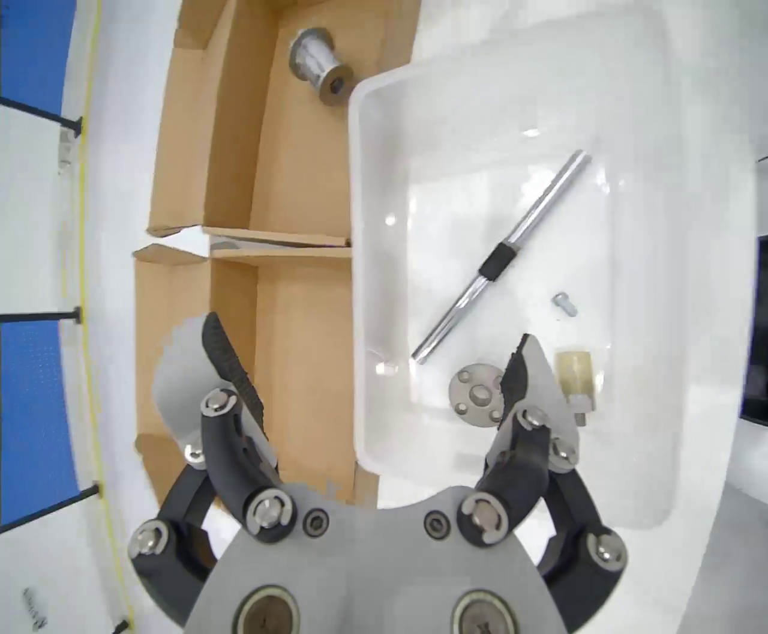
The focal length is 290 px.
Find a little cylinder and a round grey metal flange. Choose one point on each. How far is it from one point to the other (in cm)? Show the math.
Little cylinder: at (572, 368), depth: about 22.8 cm
Round grey metal flange: at (476, 395), depth: about 24.8 cm
Gap in the image plane: about 7.6 cm
Depth gap = 24.8 - 22.8 = 2.0 cm
Total distance = sqrt(gap in the image plane^2 + depth gap^2) = sqrt(7.6^2 + 2.0^2) = 7.9 cm
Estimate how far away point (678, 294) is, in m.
0.20
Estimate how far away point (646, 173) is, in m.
0.21
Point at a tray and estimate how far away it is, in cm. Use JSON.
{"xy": [361, 241], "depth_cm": 24.3}
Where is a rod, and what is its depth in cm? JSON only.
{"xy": [503, 257], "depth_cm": 24.2}
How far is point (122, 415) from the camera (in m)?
1.91
